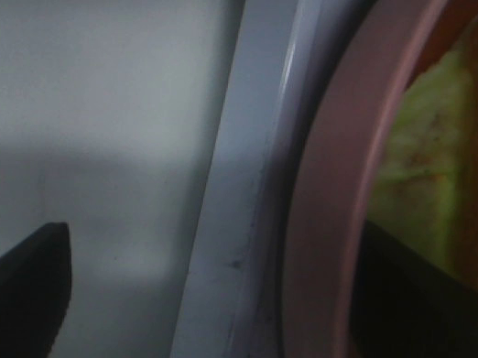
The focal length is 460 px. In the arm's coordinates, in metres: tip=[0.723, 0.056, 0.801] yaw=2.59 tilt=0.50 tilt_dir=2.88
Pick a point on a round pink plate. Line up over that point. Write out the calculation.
Round pink plate: pixel (330, 210)
Spot straight below the gripper: (138, 195)
Offset right in the picture ≈ 0.010 m
Offset up in the picture ≈ 0.022 m (as if seen from straight overhead; perspective puts the point's pixel below the landing spot)
Picture right, in the arm's axes = (cos(yaw), sin(yaw)) = (cos(2.59), sin(2.59)) = (-0.852, 0.524)
Picture up, in the arm's axes = (-sin(yaw), cos(yaw)) = (-0.524, -0.852)
Move = offset right * picture right + offset up * picture up = 0.010 * (-0.852, 0.524) + 0.022 * (-0.524, -0.852) = (-0.020, -0.014) m
Target = tip + move = (0.723, 0.056) + (-0.020, -0.014) = (0.703, 0.042) m
Distance to move = sqrt((-0.020)^2 + (-0.014)^2) = 0.024 m
Already lined up (within 0.02 m)? 0.024 >= 0.02, so no
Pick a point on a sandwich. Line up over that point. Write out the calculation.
Sandwich: pixel (444, 155)
Spot straight below the gripper: (138, 195)
Offset right in the picture ≈ 0.051 m
Offset up in the picture ≈ 0.027 m
Picture right, in the arm's axes = (cos(yaw), sin(yaw)) = (cos(2.59), sin(2.59)) = (-0.852, 0.524)
Picture up, in the arm's axes = (-sin(yaw), cos(yaw)) = (-0.524, -0.852)
Move = offset right * picture right + offset up * picture up = 0.051 * (-0.852, 0.524) + 0.027 * (-0.524, -0.852) = (-0.058, 0.004) m
Target = tip + move = (0.723, 0.056) + (-0.058, 0.004) = (0.665, 0.060) m
Distance to move = sqrt((-0.058)^2 + 0.004^2) = 0.058 m
Already lined up (within 0.02 m)? 0.058 >= 0.02, so no
